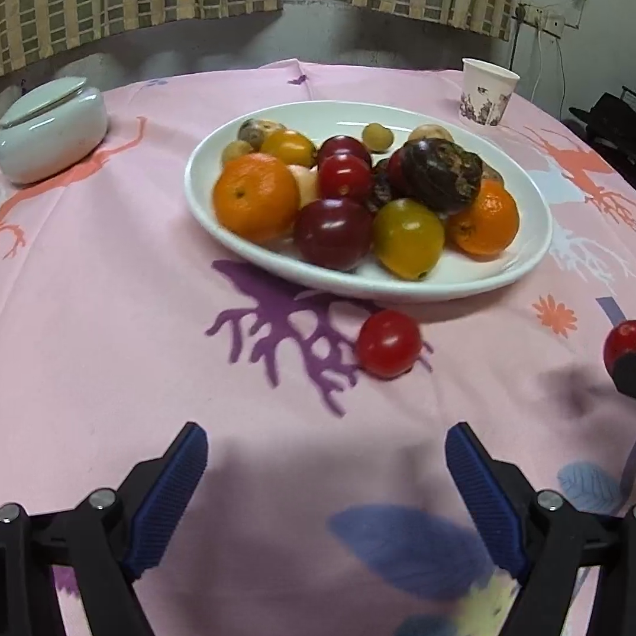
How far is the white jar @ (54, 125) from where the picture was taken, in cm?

23.5 cm

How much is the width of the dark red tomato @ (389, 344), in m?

0.028 m

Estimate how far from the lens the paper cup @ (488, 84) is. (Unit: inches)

12.5 in

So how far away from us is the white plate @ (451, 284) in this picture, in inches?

6.1 in

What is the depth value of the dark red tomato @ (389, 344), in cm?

15.2 cm

